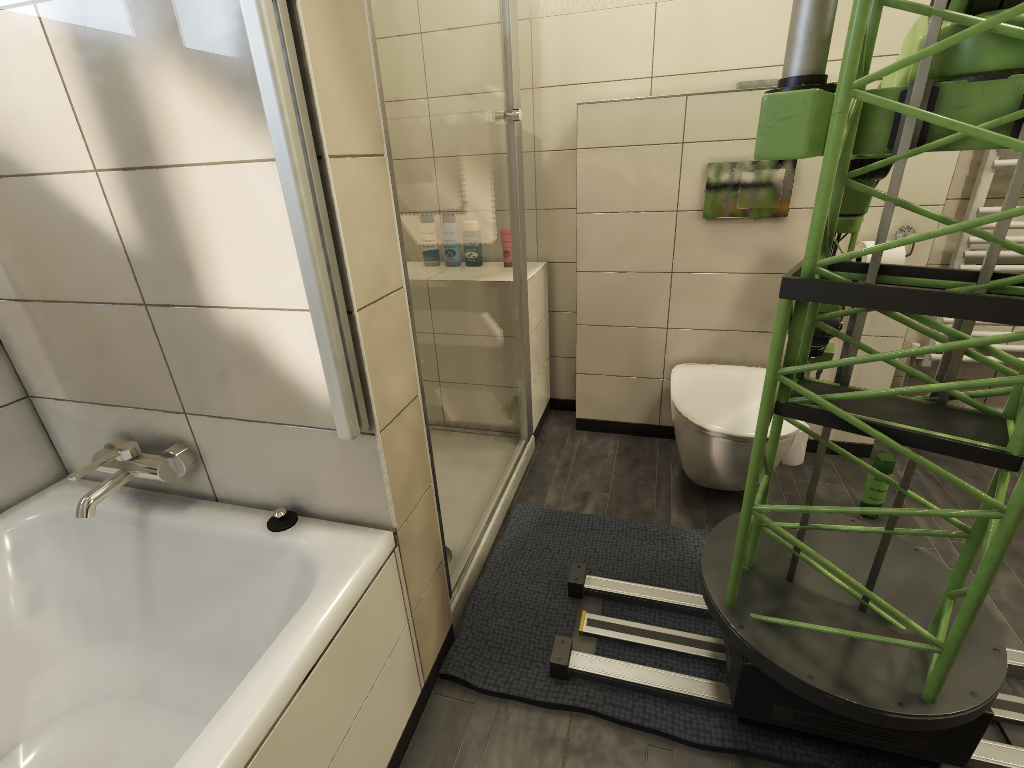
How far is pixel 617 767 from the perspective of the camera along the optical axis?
0.928m

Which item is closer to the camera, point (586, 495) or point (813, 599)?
point (813, 599)

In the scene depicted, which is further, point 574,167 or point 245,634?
point 574,167

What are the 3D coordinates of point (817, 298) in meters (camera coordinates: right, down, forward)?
(0.404, -0.113, 0.657)

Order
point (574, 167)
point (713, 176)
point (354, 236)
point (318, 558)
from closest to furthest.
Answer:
point (354, 236), point (318, 558), point (713, 176), point (574, 167)

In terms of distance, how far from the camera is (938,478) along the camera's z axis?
1656 millimetres

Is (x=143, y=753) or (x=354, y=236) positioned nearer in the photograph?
(x=354, y=236)

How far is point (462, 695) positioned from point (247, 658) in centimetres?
44.1

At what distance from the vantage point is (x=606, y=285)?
1.780 metres

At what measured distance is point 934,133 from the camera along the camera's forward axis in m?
0.638

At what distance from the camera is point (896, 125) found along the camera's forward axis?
654 mm

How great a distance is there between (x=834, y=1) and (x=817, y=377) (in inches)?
49.88

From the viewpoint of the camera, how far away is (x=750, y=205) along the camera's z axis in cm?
153.7

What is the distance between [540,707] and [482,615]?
257 mm

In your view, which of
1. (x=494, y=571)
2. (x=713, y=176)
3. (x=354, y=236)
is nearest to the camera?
(x=354, y=236)

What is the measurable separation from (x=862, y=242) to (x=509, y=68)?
1.133 meters

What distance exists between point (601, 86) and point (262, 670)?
1822mm

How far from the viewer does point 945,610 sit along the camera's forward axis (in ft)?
2.621

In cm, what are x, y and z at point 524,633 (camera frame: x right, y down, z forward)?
(3.0, 59.6, 118.6)

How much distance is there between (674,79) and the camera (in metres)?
1.605

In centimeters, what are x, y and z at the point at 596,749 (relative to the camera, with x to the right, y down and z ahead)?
(16.3, 70.5, 95.7)

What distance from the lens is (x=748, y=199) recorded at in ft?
5.025

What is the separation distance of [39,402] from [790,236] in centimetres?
197.2
